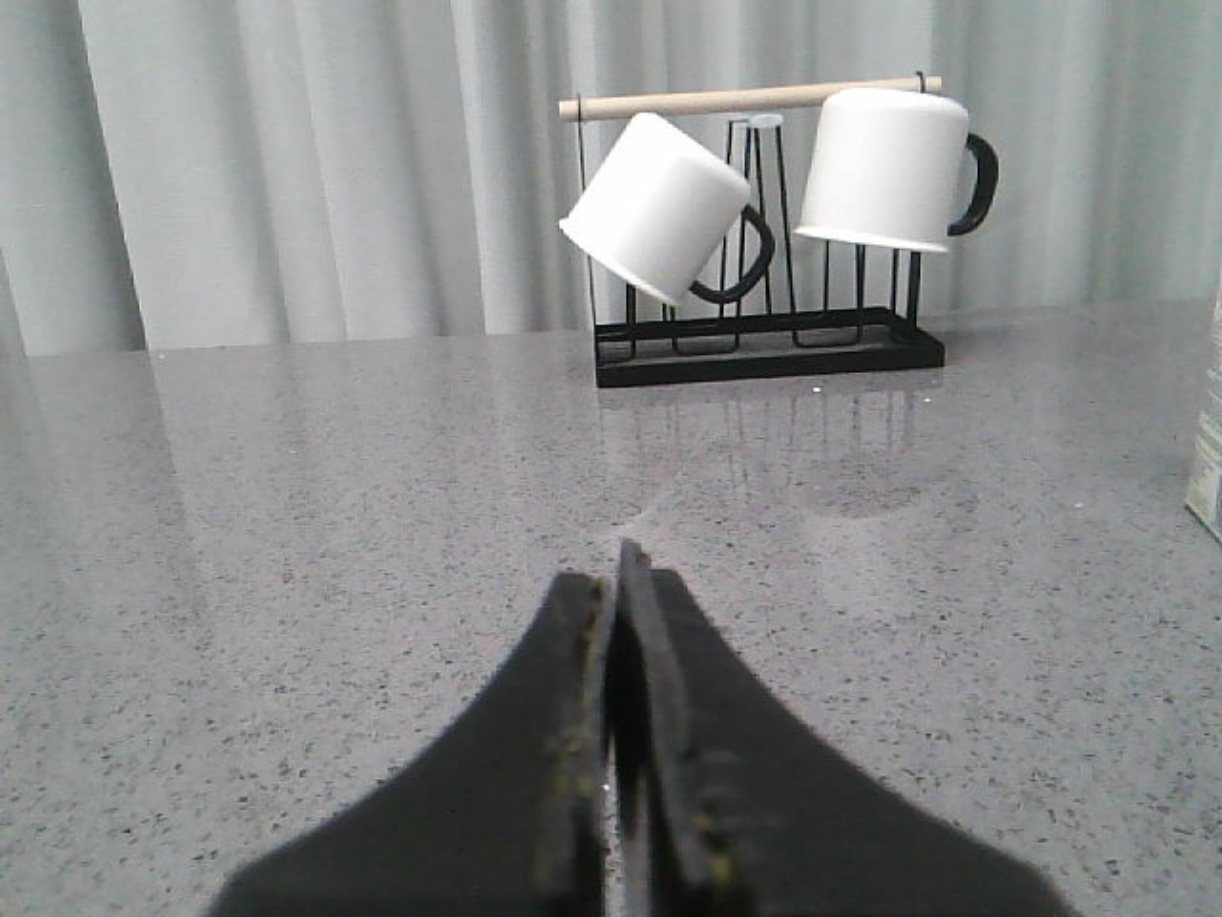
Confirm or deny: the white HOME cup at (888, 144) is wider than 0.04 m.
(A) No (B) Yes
(B) Yes
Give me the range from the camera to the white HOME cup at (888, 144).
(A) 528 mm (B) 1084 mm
(A) 528 mm
